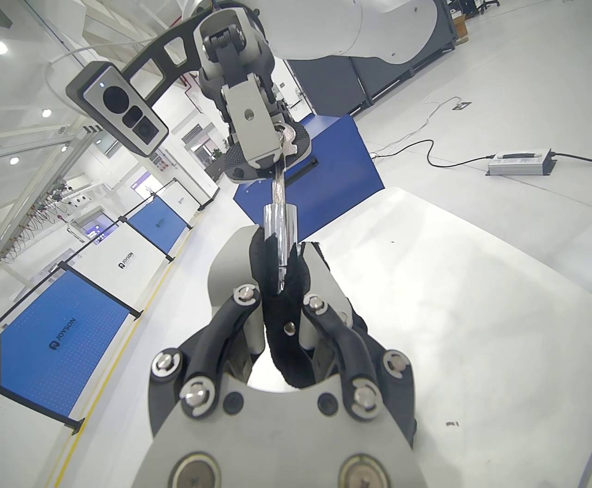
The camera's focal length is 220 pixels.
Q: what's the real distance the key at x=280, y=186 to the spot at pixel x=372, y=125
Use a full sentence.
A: The straight-line distance between the key at x=280, y=186 and the spot at pixel x=372, y=125 is 3.49 metres.
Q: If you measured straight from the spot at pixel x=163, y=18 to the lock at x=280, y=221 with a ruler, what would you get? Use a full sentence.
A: The spot at pixel x=163, y=18 and the lock at x=280, y=221 sit about 6.53 metres from each other.
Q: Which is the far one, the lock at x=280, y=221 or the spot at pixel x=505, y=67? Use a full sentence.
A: Between the spot at pixel x=505, y=67 and the lock at x=280, y=221, the one that lies farther from the camera is the spot at pixel x=505, y=67.
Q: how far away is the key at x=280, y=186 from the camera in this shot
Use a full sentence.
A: The key at x=280, y=186 has a depth from the camera of 0.14 metres.
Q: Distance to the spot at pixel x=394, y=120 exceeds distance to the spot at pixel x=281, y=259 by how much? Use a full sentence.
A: Behind the spot at pixel x=281, y=259, at a greater camera distance, sits the spot at pixel x=394, y=120, by 2.49 metres.
